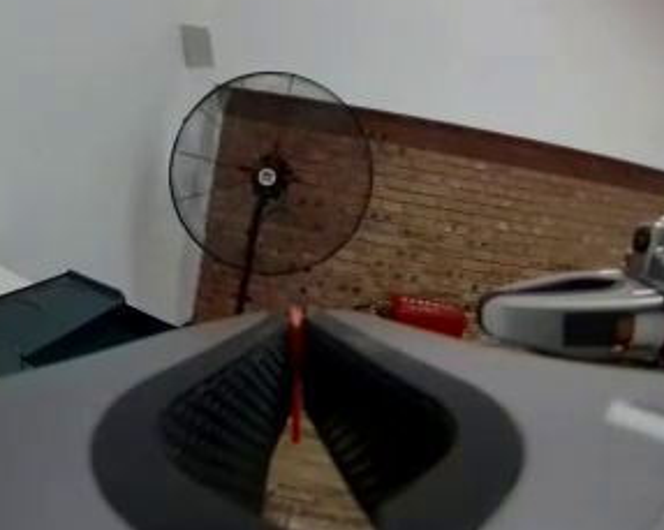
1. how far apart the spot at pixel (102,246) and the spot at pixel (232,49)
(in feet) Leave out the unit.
3.4
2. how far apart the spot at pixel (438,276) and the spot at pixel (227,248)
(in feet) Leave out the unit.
3.5
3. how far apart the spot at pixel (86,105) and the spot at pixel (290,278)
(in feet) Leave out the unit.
4.1
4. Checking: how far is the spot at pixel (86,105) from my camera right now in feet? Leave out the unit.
2.7
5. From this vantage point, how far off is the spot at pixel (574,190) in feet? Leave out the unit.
5.7
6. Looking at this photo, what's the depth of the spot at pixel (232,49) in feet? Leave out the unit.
4.4
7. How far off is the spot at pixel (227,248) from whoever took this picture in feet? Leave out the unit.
4.5
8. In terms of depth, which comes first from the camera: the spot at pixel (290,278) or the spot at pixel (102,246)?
spot at pixel (102,246)
